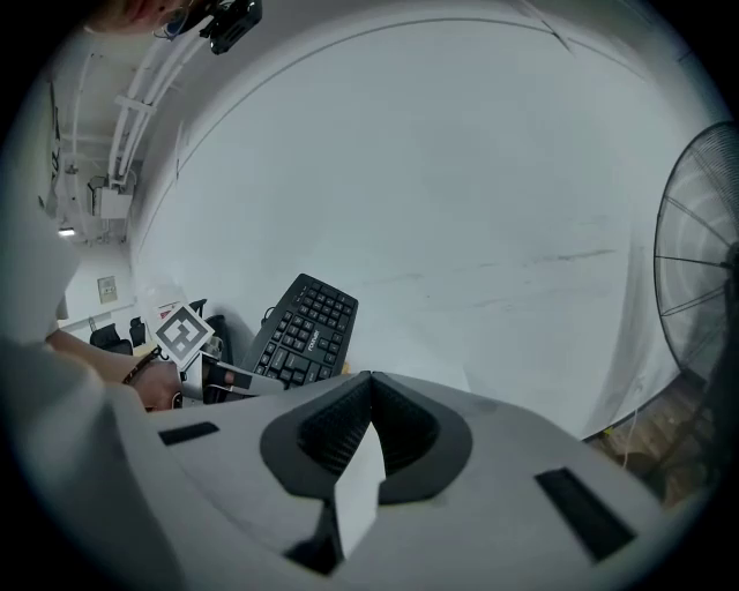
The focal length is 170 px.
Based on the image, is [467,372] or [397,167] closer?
[397,167]

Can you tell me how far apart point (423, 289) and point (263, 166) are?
74.9 cm

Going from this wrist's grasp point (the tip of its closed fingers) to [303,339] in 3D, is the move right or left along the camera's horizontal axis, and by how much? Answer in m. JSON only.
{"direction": "left", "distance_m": 0.109}

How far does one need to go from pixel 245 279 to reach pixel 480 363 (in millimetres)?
968

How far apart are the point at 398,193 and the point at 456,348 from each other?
1.635 feet

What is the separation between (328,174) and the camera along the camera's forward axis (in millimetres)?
489

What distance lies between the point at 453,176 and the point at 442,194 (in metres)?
0.06

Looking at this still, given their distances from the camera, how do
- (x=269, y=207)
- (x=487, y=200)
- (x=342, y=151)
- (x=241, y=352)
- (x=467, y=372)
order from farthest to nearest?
(x=241, y=352)
(x=269, y=207)
(x=467, y=372)
(x=342, y=151)
(x=487, y=200)

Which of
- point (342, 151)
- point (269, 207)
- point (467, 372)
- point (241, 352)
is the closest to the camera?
point (342, 151)

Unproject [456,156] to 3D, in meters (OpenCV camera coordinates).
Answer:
(0.238, -0.373, 0.389)

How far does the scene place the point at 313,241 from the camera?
549mm

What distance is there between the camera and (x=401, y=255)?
491 mm

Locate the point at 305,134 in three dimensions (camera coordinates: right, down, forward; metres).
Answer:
(-0.233, -0.548, 0.472)

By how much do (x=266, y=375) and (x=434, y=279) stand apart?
45.4 cm

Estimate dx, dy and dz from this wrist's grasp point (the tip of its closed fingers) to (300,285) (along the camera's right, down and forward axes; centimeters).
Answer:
(-13.4, -6.1, 22.7)

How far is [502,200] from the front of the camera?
38.4 centimetres

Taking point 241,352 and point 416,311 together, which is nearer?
point 416,311

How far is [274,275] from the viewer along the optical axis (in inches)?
24.28

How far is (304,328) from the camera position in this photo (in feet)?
0.95

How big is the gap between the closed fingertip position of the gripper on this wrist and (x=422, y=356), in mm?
493

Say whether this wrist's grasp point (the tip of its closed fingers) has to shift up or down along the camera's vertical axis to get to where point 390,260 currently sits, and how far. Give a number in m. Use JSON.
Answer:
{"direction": "up", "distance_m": 0.139}

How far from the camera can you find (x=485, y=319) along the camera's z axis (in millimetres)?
464

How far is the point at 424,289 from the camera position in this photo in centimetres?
49.5

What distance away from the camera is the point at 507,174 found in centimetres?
36.2

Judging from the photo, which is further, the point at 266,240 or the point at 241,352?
the point at 241,352

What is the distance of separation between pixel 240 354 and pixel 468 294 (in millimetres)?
1095

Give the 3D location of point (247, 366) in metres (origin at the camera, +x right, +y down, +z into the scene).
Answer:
(-0.187, 0.116, 0.219)
